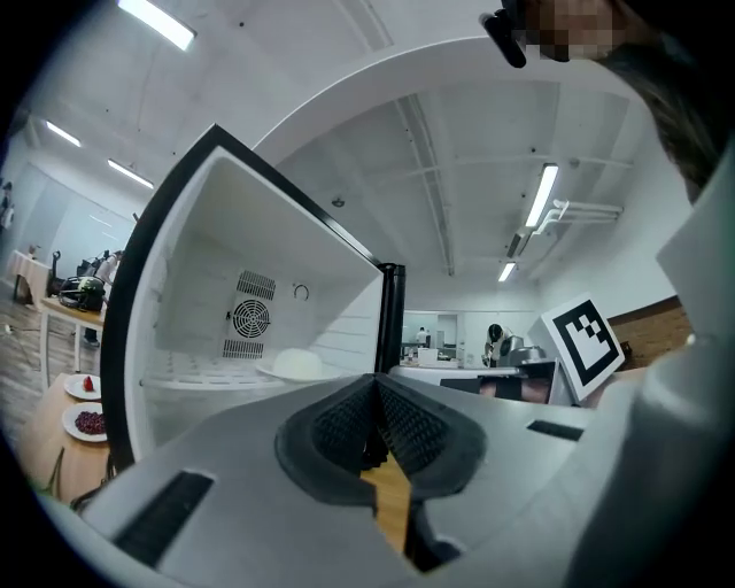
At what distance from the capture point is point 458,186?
2270 mm

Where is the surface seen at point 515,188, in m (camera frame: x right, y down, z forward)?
(2.289, -1.631, 1.995)

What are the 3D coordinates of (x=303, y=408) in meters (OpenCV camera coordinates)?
(-0.029, 0.052, 0.067)

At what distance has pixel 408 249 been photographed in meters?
4.159

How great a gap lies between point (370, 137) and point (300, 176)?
124.1 centimetres

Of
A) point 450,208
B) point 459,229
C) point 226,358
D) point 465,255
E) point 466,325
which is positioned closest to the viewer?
point 226,358

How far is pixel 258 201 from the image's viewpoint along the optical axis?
17.8 cm

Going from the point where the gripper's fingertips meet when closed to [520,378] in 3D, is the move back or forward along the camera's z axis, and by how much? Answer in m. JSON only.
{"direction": "back", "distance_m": 0.023}

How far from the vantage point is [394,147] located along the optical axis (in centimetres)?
183.7

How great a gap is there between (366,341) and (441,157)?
8.492 feet

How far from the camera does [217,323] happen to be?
0.849 feet

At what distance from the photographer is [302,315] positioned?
17.01 inches

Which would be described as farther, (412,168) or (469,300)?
(469,300)

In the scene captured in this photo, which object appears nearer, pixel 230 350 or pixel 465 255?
pixel 230 350

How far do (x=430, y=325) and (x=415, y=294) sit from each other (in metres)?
1.035

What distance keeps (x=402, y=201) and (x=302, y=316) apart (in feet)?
9.622

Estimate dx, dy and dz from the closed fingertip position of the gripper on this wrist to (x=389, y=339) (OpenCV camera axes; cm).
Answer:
(3.7, 4.7, 25.3)

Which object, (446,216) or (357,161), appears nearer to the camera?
(357,161)

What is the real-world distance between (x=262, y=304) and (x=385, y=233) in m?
3.598

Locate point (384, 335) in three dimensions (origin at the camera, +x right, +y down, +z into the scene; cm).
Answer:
(3.3, 9.6, 37.5)

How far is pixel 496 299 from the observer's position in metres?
4.520

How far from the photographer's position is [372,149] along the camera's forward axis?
6.236 ft

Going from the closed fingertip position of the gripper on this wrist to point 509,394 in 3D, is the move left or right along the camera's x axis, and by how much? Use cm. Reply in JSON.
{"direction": "right", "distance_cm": 8.4}

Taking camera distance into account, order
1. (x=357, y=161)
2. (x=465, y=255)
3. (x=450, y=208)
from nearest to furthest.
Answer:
(x=357, y=161) < (x=450, y=208) < (x=465, y=255)

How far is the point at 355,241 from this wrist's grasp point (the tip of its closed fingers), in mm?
250

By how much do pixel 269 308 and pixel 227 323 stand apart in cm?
9.5

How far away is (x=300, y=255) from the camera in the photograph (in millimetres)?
316
